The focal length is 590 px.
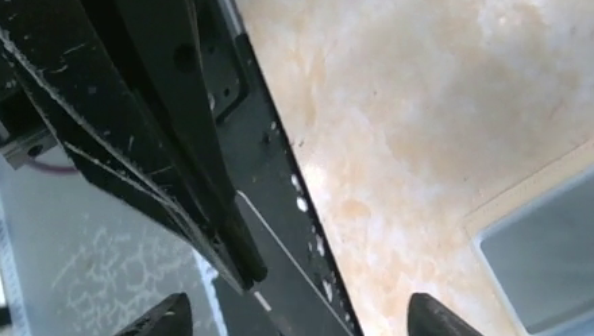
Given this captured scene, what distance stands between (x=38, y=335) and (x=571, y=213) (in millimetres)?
624

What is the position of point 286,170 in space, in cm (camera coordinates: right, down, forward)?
(-0.7, 0.3, 41.9)

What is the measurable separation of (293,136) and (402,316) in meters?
0.148

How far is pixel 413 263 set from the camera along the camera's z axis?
0.346 m

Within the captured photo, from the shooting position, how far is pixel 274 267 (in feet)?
0.711

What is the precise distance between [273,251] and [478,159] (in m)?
0.154

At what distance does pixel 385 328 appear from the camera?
0.357 m

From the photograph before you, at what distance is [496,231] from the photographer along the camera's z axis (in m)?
0.300

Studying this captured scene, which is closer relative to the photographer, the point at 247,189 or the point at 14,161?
the point at 14,161

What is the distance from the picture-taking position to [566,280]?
0.901 feet

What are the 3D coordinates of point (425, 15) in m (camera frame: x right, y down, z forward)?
(0.076, -0.088, 0.348)

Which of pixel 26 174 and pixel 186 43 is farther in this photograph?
pixel 26 174

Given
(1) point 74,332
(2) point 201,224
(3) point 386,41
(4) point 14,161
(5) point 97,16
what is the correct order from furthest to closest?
(1) point 74,332, (3) point 386,41, (4) point 14,161, (2) point 201,224, (5) point 97,16

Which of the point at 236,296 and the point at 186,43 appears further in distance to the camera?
the point at 236,296

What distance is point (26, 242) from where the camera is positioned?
70.7cm

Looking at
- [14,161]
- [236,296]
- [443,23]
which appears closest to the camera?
[14,161]

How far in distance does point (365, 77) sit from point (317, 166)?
6.8cm

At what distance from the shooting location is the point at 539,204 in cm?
28.5

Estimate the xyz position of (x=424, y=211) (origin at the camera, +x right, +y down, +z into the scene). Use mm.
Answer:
(76, 26, 342)

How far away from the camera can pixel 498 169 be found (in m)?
0.312

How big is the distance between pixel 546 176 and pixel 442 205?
0.212 ft

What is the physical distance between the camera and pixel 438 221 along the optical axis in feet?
1.101

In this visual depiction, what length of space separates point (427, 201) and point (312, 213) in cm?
9.2
